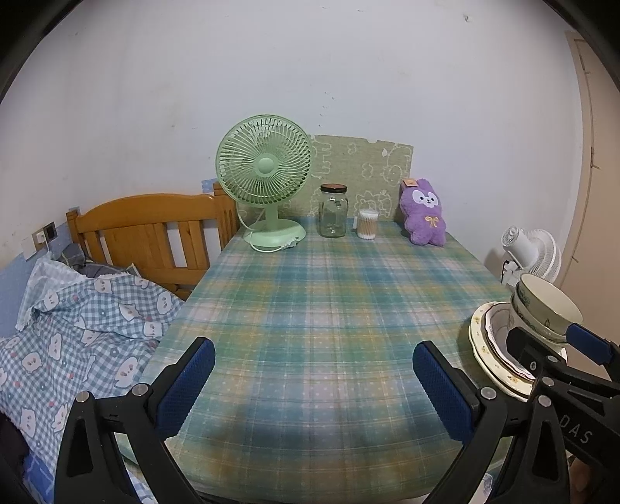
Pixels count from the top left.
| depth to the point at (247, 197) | 50.1cm |
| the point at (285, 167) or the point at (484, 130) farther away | the point at (484, 130) |
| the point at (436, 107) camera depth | 55.6cm |
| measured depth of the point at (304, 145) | 46.7cm |
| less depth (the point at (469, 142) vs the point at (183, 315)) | the point at (183, 315) |
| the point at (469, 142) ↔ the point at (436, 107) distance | 17.0cm |
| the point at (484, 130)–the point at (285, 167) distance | 73.0cm |
